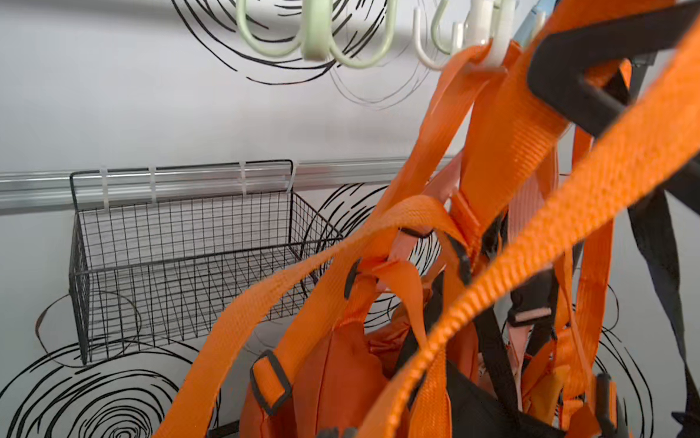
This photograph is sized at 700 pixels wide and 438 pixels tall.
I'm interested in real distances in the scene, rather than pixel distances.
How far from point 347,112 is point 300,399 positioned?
0.411 meters

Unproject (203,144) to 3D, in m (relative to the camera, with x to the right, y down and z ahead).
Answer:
(-0.193, -0.091, 0.512)

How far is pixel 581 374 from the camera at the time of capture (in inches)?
15.80

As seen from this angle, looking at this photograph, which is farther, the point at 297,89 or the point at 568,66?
the point at 297,89

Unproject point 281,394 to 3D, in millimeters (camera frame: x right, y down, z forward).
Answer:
(-56, 131, 315)

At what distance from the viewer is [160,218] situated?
0.504m

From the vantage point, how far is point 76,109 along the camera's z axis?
43.1cm

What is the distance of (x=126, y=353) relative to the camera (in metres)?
0.572

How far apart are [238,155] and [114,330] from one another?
0.293 m

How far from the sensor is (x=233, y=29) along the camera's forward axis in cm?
47.9

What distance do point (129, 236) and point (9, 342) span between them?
7.72 inches

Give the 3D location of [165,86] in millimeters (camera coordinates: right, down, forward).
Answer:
(-222, -148, 465)

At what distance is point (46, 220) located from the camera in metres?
0.457

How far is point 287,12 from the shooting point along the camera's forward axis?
50.3 cm

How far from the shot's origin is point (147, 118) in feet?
1.536

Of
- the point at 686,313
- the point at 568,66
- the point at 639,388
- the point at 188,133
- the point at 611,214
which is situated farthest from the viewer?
the point at 639,388

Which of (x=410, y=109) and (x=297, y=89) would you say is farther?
(x=410, y=109)

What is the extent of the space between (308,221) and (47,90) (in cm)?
37.0

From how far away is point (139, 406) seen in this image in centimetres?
60.7

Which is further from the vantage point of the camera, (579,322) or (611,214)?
(579,322)

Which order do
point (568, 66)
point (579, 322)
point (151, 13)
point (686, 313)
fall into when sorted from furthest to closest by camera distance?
point (686, 313), point (151, 13), point (579, 322), point (568, 66)

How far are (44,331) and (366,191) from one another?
19.51 inches

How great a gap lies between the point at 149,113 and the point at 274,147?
6.44 inches
